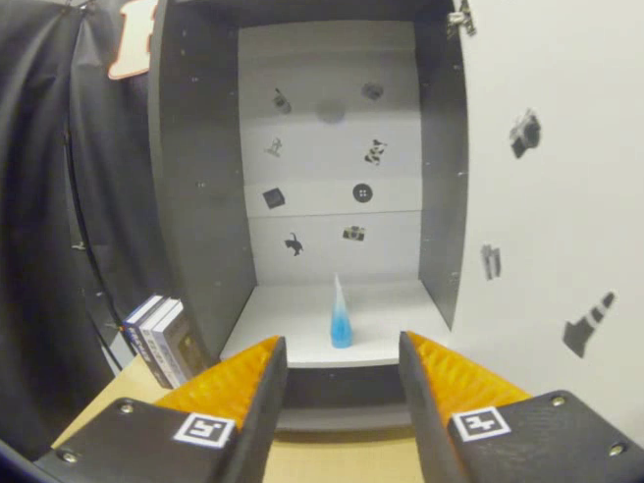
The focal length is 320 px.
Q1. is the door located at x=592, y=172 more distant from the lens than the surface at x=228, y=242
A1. No

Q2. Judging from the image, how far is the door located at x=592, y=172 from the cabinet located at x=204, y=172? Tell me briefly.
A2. approx 0.436 m

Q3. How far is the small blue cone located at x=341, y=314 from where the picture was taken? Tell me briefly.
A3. That's 0.456 m.

